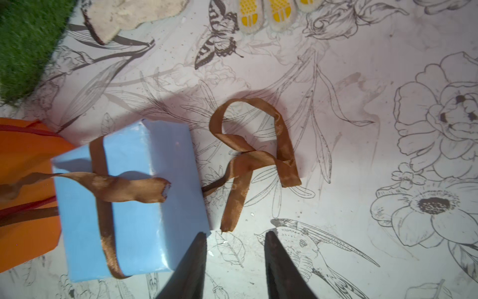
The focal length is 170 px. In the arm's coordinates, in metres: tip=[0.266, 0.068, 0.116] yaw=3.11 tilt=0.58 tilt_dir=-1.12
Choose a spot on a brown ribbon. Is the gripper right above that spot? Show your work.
Brown ribbon: at (253, 159)
Where the gripper would land: (262, 196)
Error right in the image: about -0.009 m
Error up in the image: about 0.041 m
Image right, in the arm's axes = (cos(yaw), sin(yaw)) = (cos(3.11), sin(3.11)) = (-1.000, 0.032)
Image up, in the arm's axes = (-sin(yaw), cos(yaw)) = (-0.032, -1.000)
Move = error right * image right + error up * image up = -0.009 * (-1.000, 0.032) + 0.041 * (-0.032, -1.000) = (0.008, -0.041) m
Goal = tip + move = (0.266, 0.068) + (0.008, -0.041) = (0.274, 0.027) m
Length of the move = sqrt(0.008^2 + (-0.041)^2) = 0.042 m
Lined up (within 0.02 m)? 0.042 >= 0.02, so no
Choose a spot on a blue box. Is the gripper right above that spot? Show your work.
Blue box: at (148, 150)
Where the gripper would land: (262, 196)
Error right in the image: about -0.093 m
Error up in the image: about 0.049 m
Image right, in the arm's axes = (cos(yaw), sin(yaw)) = (cos(3.11), sin(3.11)) = (-1.000, 0.032)
Image up, in the arm's axes = (-sin(yaw), cos(yaw)) = (-0.032, -1.000)
Move = error right * image right + error up * image up = -0.093 * (-1.000, 0.032) + 0.049 * (-0.032, -1.000) = (0.091, -0.052) m
Goal = tip + move = (0.266, 0.068) + (0.091, -0.052) = (0.357, 0.016) m
Length of the move = sqrt(0.091^2 + (-0.052)^2) = 0.105 m
Lined up (within 0.02 m)? 0.105 >= 0.02, so no
